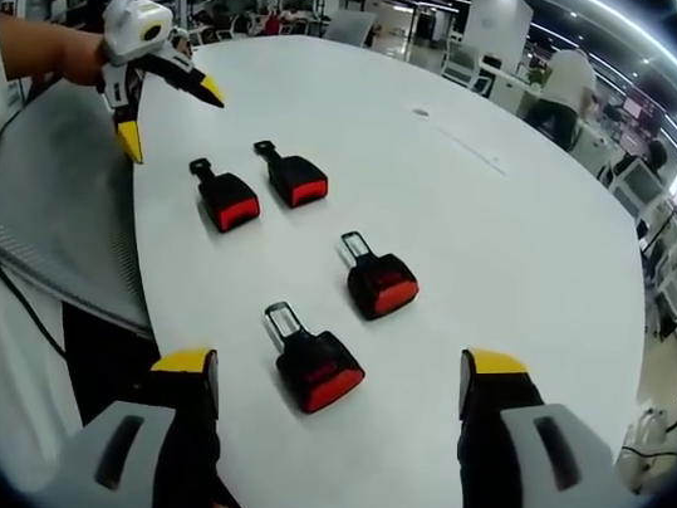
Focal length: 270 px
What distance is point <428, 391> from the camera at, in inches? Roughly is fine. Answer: 7 inches
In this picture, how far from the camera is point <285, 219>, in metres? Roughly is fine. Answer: 0.29 metres
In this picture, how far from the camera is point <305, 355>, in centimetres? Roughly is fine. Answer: 18 centimetres
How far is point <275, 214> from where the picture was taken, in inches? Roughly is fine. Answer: 12 inches
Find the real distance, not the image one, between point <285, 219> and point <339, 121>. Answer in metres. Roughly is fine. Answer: 0.31 metres
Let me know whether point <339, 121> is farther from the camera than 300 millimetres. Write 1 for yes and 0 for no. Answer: 1
